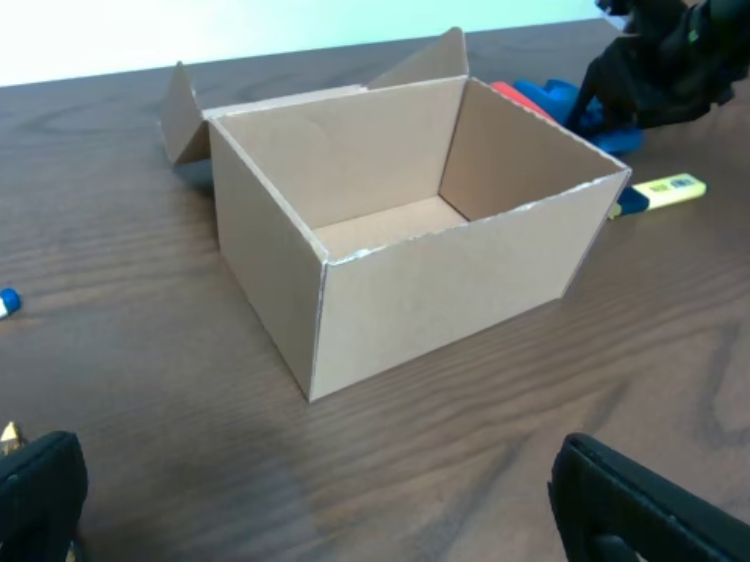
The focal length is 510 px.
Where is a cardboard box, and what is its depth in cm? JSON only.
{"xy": [413, 200], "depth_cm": 40.9}
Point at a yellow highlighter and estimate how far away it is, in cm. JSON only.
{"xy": [657, 194], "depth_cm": 41.5}
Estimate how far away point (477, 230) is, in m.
0.244
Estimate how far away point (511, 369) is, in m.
0.293
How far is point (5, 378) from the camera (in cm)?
26.6
